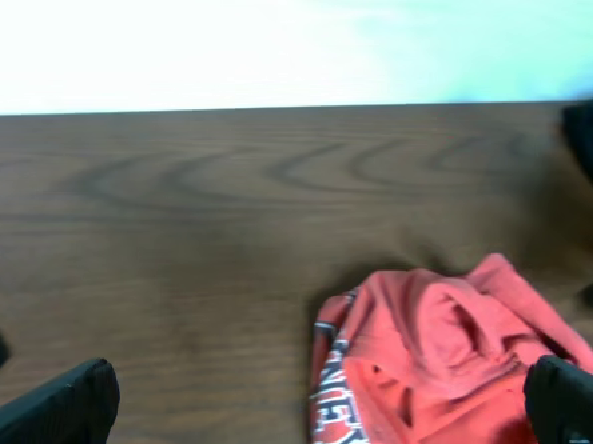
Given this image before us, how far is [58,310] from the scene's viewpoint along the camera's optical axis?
0.375 metres

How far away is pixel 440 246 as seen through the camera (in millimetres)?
471

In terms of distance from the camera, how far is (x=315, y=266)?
1.424ft

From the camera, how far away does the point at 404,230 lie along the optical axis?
0.476 meters

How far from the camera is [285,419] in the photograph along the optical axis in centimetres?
35.3

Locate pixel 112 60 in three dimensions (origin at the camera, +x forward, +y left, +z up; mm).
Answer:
(448, 184, 162)

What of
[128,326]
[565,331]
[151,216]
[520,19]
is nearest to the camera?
[565,331]

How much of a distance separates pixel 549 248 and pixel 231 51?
426mm

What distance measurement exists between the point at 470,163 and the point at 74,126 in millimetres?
471

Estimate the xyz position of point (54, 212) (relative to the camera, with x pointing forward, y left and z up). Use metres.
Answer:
(0.424, 0.229, 0.009)

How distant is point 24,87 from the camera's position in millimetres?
454

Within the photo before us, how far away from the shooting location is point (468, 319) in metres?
0.335

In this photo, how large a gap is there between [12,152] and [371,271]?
382mm

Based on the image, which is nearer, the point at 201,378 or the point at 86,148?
the point at 201,378

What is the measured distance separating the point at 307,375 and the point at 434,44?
40.5 centimetres

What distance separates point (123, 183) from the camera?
0.453 meters

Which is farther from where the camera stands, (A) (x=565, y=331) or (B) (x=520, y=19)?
(B) (x=520, y=19)

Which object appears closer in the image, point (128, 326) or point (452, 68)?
point (128, 326)

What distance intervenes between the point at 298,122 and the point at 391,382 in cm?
33.2

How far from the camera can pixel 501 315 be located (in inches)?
13.26

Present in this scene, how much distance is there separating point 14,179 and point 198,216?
179 mm

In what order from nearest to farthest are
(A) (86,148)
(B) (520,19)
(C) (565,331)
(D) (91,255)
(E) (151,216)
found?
(C) (565,331) → (D) (91,255) → (E) (151,216) → (A) (86,148) → (B) (520,19)

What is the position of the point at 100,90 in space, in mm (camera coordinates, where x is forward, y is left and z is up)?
(474, 207, 140)
